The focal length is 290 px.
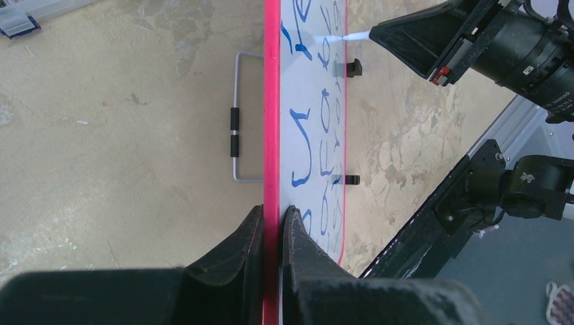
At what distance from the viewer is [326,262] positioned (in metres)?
0.081

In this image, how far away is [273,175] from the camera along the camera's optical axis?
125 mm

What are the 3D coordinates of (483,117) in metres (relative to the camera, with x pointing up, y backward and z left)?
(0.091, -0.548, -0.365)

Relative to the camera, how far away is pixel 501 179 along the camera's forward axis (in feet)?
1.508

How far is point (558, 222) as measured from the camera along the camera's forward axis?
2.172 ft

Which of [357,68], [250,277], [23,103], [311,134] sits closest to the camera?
[250,277]

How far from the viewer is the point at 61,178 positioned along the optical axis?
0.275 meters

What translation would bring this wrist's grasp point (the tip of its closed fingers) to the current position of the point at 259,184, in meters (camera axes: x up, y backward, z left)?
(0.000, -0.213, 0.032)

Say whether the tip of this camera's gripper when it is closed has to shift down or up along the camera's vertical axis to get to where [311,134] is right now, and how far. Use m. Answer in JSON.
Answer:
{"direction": "up", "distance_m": 0.044}

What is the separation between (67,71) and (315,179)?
26.1cm

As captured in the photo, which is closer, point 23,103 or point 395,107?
point 23,103

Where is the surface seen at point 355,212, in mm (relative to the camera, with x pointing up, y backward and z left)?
(-69, -426, -93)

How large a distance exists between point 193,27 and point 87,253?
10.27 inches

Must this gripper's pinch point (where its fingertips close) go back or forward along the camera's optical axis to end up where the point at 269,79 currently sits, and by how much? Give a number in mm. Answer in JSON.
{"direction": "back", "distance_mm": 25}

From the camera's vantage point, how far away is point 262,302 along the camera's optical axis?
0.099 meters

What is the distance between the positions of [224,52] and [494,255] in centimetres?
61.0

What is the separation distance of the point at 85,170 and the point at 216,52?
18.4 centimetres

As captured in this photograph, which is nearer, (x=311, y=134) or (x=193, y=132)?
(x=311, y=134)

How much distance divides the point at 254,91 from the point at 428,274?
41.1cm

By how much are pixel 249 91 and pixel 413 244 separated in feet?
1.160

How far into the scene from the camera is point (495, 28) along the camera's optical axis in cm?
23.5

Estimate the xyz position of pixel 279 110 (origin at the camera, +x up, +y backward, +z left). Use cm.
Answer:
(2.4, -12.7, 0.5)

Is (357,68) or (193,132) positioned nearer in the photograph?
(193,132)

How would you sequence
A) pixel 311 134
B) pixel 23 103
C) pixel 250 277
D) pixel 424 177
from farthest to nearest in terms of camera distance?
pixel 424 177, pixel 23 103, pixel 311 134, pixel 250 277

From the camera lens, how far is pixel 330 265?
7.2cm

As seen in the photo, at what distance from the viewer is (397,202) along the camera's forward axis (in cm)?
46.2

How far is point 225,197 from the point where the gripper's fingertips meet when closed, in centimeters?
20.8
